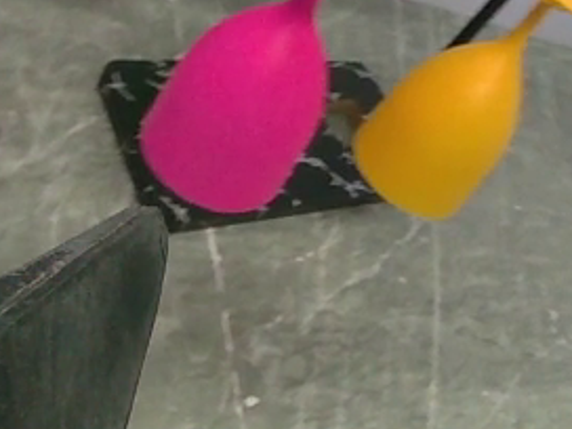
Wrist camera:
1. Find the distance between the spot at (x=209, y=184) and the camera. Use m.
0.429 m
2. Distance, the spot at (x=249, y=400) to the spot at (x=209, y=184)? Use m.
0.178 m
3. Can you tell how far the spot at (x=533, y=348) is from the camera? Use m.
0.696 m
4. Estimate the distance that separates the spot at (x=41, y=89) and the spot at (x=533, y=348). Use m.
0.443 m
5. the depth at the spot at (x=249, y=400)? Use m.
0.545 m
